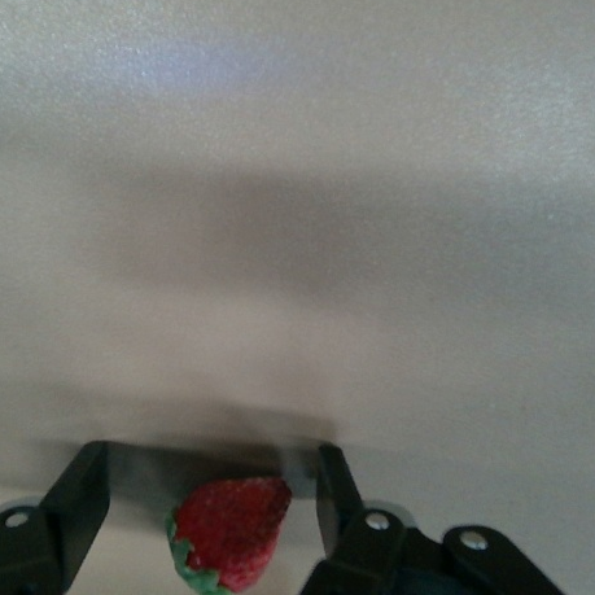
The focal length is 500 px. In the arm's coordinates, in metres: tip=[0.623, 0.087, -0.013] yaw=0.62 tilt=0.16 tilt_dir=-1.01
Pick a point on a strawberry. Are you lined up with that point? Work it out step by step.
Strawberry: at (224, 530)
Spot straight below the gripper: (216, 468)
Error right in the picture ≈ 0.004 m
Error up in the picture ≈ 0.004 m
Picture right, in the arm's axes = (cos(yaw), sin(yaw)) = (cos(0.62), sin(0.62)) = (0.814, 0.581)
Picture up, in the arm's axes = (-sin(yaw), cos(yaw)) = (-0.581, 0.814)
Move = error right · picture right + error up · picture up = 0.004 · (0.814, 0.581) + 0.004 · (-0.581, 0.814) = (0.001, 0.006) m
New position = tip + move = (0.623, 0.087) + (0.001, 0.006) = (0.624, 0.093) m
Length of the move = √(0.001² + 0.006²) = 0.006 m
Lined up (within 0.02 m)? 0.006 < 0.02, so yes
